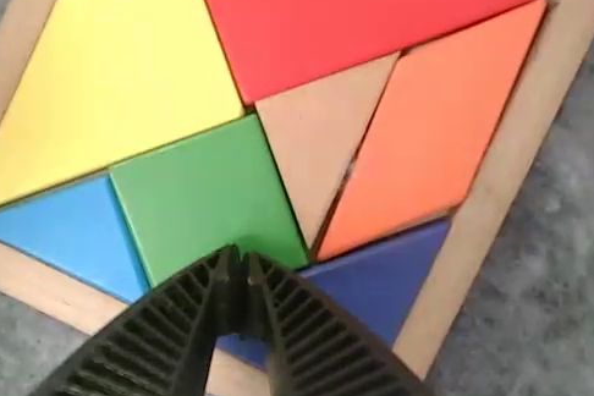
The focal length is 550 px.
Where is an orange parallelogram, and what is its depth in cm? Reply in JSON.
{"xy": [429, 130], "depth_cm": 12.3}
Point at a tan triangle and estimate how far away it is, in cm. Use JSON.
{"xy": [313, 149], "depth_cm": 12.5}
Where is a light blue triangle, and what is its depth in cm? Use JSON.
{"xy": [62, 235], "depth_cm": 13.0}
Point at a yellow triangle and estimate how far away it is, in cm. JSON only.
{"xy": [125, 69], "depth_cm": 12.8}
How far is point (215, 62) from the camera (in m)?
0.126
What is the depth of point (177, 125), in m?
0.127
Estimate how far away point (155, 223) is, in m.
0.129
